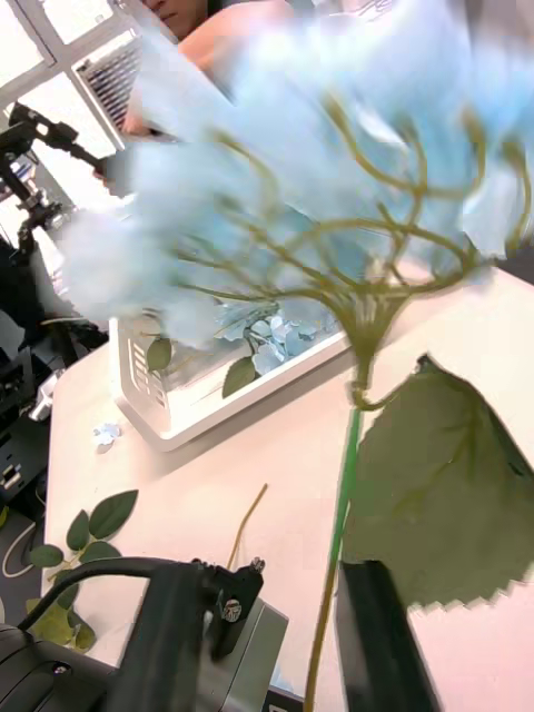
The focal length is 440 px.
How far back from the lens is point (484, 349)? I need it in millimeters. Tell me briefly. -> Point (484, 349) sits 508 millimeters from the camera.
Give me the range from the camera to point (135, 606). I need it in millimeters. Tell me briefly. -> From the viewpoint of this photo, point (135, 606) is 478 millimeters away.
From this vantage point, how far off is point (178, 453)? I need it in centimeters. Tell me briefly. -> The range from the camera to point (178, 453) is 61.3 centimeters.
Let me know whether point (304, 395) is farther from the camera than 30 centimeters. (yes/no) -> Yes
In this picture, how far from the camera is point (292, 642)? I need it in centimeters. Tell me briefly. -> Along the camera's viewing axis, point (292, 642) is 38.5 centimeters out.
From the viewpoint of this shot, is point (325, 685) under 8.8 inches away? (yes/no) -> No
